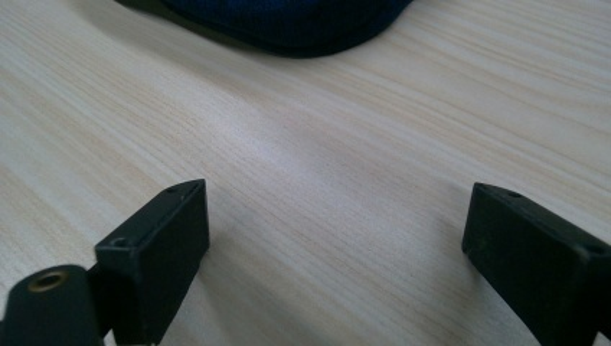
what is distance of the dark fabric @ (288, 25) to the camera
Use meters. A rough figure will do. Estimated at 0.14 m.
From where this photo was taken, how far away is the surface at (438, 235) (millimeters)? 109 mm or so.
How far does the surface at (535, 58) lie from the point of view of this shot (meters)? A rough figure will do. 0.15 m, roughly.
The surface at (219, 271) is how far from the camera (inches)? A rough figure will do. I'd say 4 in.
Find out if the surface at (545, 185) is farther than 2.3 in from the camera Yes
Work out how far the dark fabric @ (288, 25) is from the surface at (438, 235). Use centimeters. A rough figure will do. Around 11 cm.
